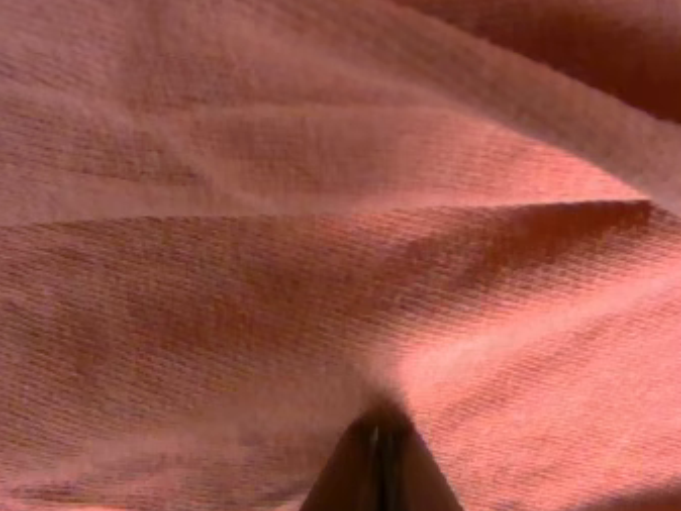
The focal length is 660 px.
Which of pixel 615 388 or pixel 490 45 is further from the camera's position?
pixel 615 388

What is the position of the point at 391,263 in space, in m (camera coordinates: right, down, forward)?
(0.007, 0.001, 0.085)

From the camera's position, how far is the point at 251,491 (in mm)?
99

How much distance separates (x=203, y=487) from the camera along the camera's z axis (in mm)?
98

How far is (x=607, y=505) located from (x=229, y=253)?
0.07 m

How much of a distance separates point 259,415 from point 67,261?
33mm

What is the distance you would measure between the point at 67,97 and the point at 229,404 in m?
0.04

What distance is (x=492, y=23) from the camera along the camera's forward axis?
0.07 m

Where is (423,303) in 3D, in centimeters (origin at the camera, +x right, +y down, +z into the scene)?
(1.1, 0.6, 8.5)

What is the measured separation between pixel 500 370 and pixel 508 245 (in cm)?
1.9

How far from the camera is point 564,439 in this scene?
0.10 meters

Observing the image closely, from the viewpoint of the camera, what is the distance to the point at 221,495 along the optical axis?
9.9 centimetres

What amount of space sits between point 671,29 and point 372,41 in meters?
0.04

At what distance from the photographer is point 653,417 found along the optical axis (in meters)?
0.10

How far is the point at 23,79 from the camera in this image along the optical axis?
2.96 inches

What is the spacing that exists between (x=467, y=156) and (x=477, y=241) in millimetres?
12

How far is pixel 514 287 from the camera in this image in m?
0.08

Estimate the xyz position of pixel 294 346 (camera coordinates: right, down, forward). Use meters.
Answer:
(-0.006, 0.012, 0.089)

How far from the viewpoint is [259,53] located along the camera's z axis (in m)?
0.07
